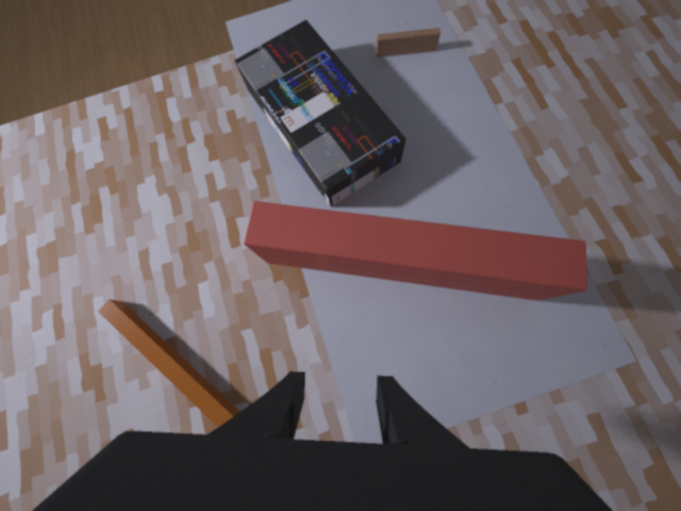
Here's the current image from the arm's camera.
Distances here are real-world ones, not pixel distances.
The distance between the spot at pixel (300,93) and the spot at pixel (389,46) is 11 cm.
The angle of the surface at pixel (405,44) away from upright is 0 deg.
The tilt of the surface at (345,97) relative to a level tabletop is 0 deg.
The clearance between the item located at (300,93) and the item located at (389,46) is 5 cm.
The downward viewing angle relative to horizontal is 75 deg.
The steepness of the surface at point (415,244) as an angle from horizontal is 0 deg.
